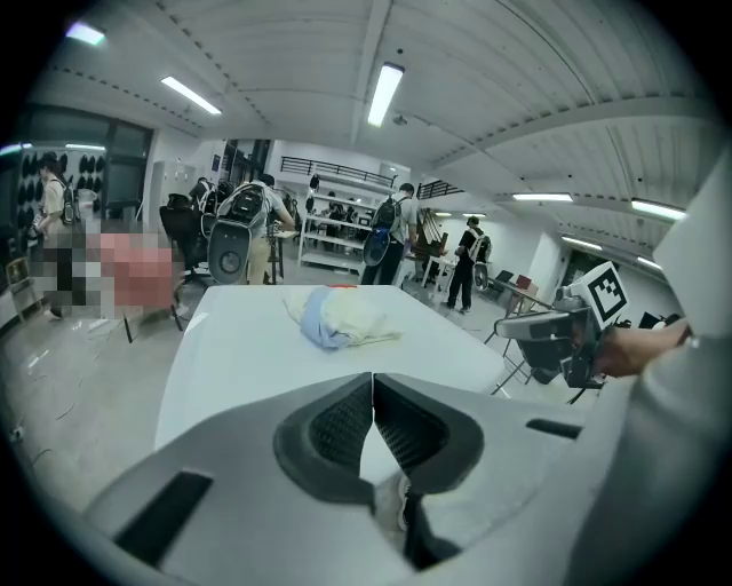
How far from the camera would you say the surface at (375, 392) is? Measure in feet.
Roughly 0.3 feet
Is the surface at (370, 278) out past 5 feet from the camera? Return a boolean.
True
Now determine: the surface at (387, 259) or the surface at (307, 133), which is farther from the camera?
The surface at (307, 133)
